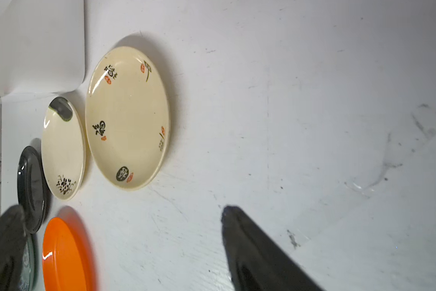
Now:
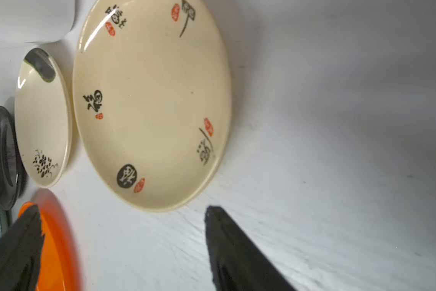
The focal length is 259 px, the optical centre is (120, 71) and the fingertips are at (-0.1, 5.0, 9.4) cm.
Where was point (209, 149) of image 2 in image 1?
[163, 143]
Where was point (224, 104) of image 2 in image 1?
[167, 116]
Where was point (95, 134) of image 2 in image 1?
[101, 150]
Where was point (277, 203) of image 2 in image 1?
[198, 167]
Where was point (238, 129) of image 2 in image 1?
[176, 129]
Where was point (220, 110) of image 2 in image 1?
[166, 120]
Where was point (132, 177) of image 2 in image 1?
[126, 173]
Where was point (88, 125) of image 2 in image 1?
[96, 145]
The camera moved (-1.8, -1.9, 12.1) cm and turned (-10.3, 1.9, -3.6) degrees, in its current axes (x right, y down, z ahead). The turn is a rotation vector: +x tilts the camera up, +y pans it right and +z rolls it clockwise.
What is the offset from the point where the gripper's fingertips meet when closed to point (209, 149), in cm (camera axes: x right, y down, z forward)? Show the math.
Same point in image 1: (163, 143)
Lens distortion: small
Without the rotation = (163, 143) rotated by (10.3, -1.9, 3.6) degrees = (150, 97)
Shift in x = 150 − 209 = -59 px
Pixels from centre = 150 − 120 = 30 px
Depth = (focal length × move right − pixels from centre × move ahead) / shift = (259 × (-1.8) − 30 × 12.1) / (-59) = (-466.2 − 363) / (-59) = -829.2 / (-59) = 14.1 cm
Right of the camera ≈ 4.9 cm
Down from the camera ≈ 4.0 cm
Offset = (right, down, depth) − fingertips = (4.9, 4.0, 14.1) − (-0.1, 5.0, 9.4) = (5.0, -1.0, 4.7) cm
Is that point where the fingertips would close? no
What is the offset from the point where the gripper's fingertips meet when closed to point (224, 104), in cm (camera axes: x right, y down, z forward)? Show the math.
Same point in image 1: (167, 116)
Lens distortion: small
Without the rotation = (167, 116) rotated by (10.3, -1.9, 3.6) degrees = (156, 71)
Shift in x = 156 − 224 = -68 px
Pixels from centre = 156 − 120 = 36 px
Depth = (focal length × move right − pixels from centre × move ahead) / shift = (259 × (-1.8) − 36 × 12.1) / (-68) = (-466.2 − 435.6) / (-68) = -901.8 / (-68) = 13.3 cm
Right of the camera = (x − centre x) × depth / focal length = (224 − 120) × 13.3 / 259 = 5.3 cm
Down from the camera = (y − centre y) × depth / focal length = (104 − 71) × 13.3 / 259 = 1.7 cm
Offset = (right, down, depth) − fingertips = (5.3, 1.7, 13.3) − (-0.1, 5.0, 9.4) = (5.4, -3.3, 3.9) cm
Is that point where the fingertips would close? no
